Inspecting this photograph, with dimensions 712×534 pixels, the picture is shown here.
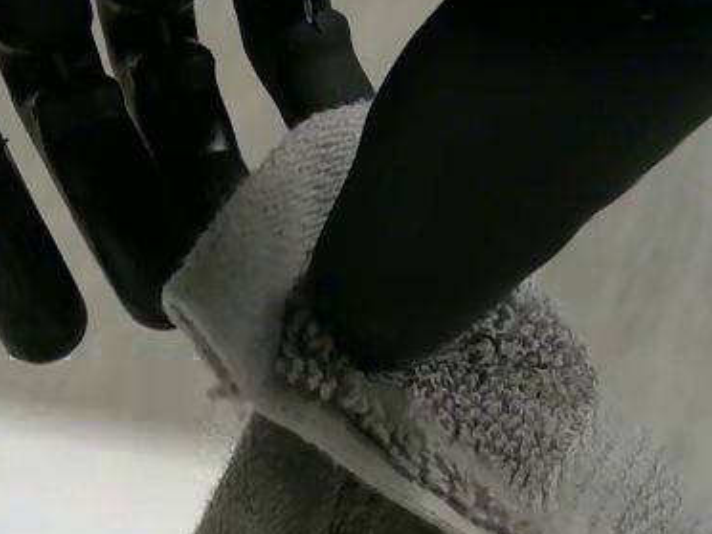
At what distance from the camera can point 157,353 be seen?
59.2 centimetres

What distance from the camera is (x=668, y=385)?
0.675 m

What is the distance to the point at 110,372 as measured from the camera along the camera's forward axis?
0.587 meters

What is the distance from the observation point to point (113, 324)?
583 millimetres

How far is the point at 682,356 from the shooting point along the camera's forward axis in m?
0.674

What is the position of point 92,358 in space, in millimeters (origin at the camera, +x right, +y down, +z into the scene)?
(-213, 74, 584)

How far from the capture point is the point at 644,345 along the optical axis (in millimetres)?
667

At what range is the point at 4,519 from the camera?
394 mm

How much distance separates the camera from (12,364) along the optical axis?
1.880 ft

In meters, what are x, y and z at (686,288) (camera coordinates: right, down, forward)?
(0.273, 0.020, 0.666)

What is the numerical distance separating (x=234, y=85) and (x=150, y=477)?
30.0 centimetres

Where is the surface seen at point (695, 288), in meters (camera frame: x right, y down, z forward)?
(0.281, 0.020, 0.668)

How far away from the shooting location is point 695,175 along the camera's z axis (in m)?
0.654
